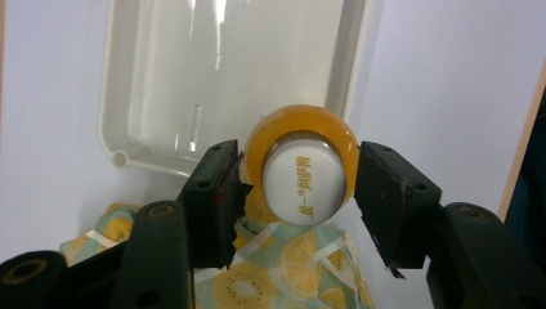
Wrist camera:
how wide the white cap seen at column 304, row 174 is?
2.8 cm
